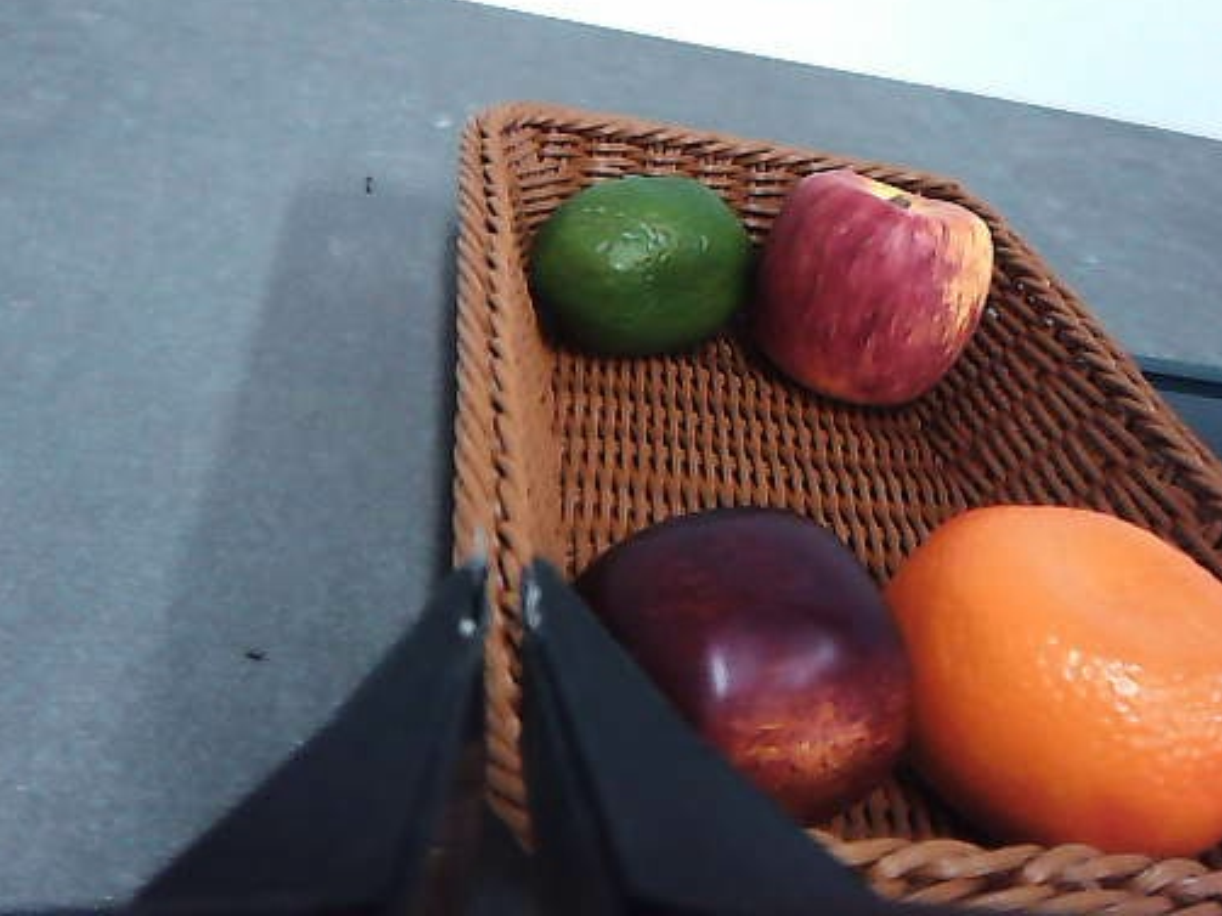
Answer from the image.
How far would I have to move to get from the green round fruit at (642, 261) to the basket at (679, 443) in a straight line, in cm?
5.7 centimeters
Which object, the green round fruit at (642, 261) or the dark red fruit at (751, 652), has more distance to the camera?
The green round fruit
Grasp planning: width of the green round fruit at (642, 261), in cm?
7.3 centimeters
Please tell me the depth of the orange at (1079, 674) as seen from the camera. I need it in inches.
8.2 inches
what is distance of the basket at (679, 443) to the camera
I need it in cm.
33.5 centimeters
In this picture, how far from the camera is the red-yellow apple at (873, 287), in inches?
13.1 inches
